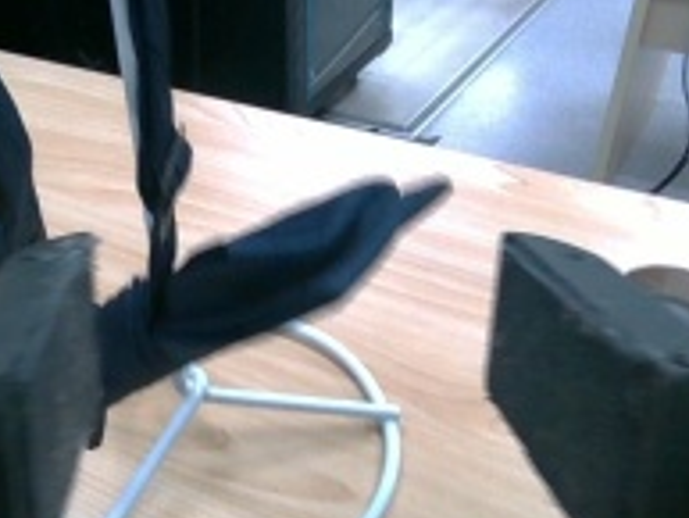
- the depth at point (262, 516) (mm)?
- 265 mm, roughly.
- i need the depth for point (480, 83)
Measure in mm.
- That's 2083 mm.
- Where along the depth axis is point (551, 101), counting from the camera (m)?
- The depth is 1.993 m.
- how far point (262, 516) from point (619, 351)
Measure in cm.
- It comes to 21.1 cm.
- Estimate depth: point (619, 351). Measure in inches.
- Estimated at 3.0 in.
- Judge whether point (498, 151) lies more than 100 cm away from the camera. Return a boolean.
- True
